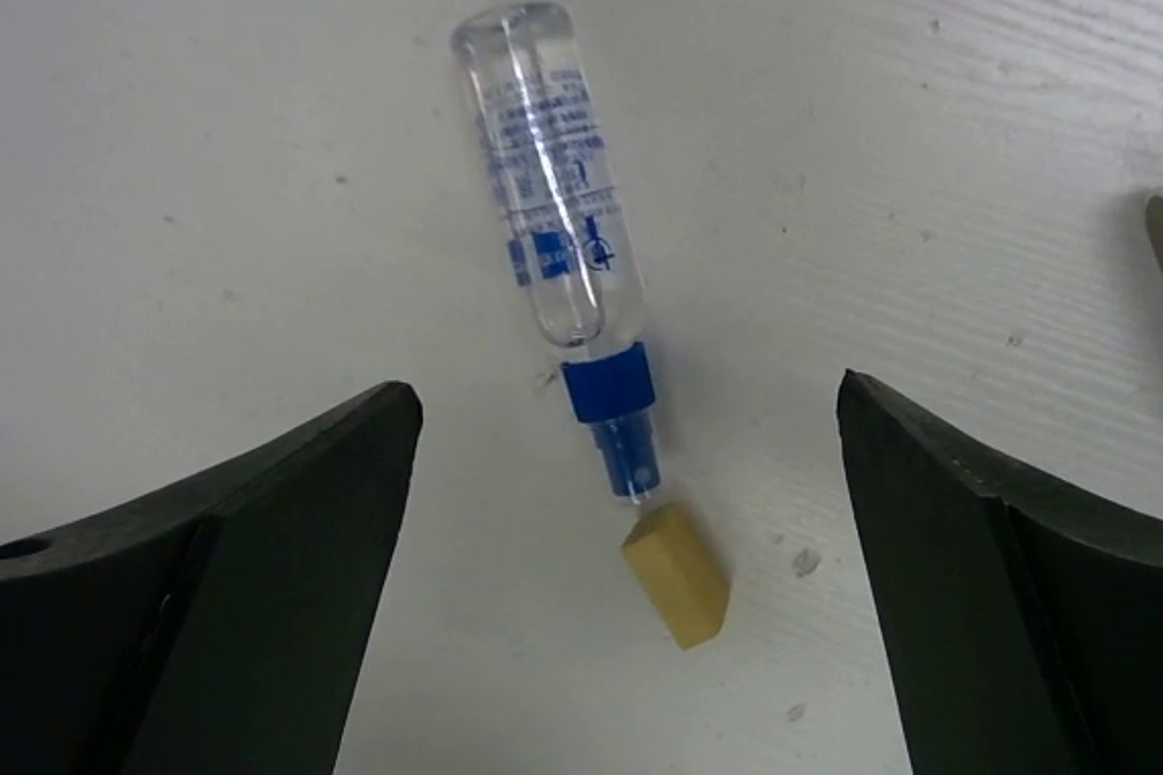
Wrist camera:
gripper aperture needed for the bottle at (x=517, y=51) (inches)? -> Around 1.2 in, I'd say.
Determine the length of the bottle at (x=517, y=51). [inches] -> Around 5.4 in long.
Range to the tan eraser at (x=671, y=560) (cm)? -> About 21.4 cm from the camera.
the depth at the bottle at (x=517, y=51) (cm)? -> About 21.2 cm.
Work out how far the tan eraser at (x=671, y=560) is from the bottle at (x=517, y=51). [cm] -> roughly 14.1 cm
